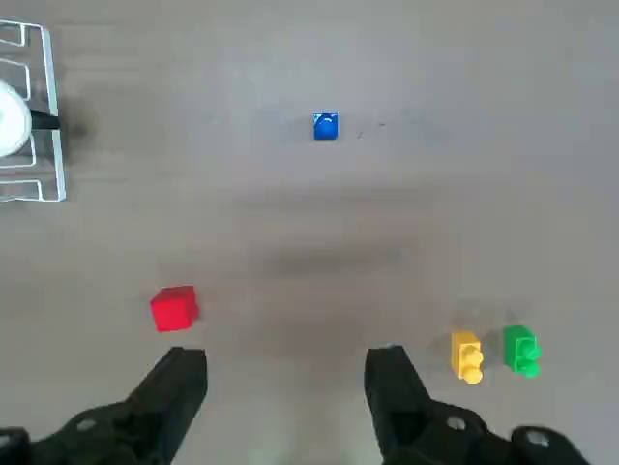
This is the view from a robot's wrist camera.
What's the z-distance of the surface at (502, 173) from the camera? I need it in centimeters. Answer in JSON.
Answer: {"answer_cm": 53.9}
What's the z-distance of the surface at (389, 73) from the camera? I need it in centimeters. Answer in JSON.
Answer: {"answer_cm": 50.2}
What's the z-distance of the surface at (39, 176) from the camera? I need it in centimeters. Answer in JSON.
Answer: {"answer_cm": 53.2}
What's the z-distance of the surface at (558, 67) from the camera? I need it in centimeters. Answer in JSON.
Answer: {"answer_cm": 50.3}
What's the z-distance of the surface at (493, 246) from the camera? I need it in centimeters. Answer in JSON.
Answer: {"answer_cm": 56.6}
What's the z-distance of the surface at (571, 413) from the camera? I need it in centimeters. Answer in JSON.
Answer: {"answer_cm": 64.5}
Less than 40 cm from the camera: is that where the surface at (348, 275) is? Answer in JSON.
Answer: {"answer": false}
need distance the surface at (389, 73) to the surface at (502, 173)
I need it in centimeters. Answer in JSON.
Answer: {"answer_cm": 21.8}
